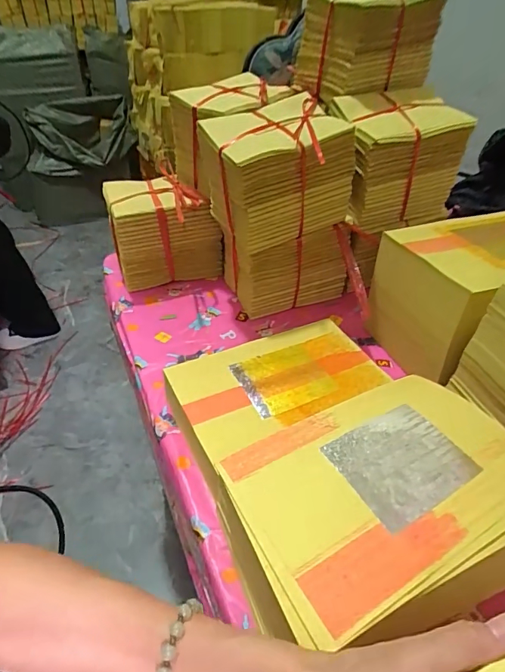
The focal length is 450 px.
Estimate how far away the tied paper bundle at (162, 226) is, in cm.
72.0
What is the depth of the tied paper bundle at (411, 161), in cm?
64.4
